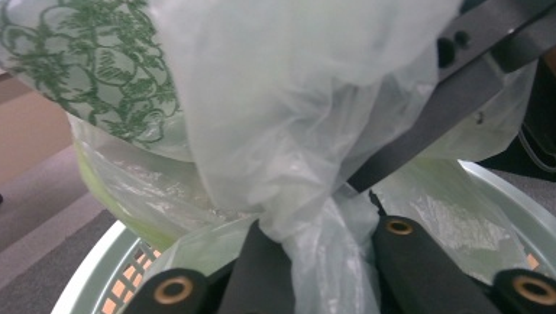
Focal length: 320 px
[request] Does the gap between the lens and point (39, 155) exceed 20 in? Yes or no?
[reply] yes
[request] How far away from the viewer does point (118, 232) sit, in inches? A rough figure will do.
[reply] Its depth is about 8 in.
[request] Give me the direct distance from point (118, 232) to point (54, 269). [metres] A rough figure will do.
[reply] 1.35 m or so.
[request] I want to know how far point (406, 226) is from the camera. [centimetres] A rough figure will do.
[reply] Approximately 8 cm.
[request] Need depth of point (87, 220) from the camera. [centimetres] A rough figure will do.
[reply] The depth is 144 cm.
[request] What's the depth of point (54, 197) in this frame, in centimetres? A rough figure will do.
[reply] Point (54, 197) sits about 160 cm away.
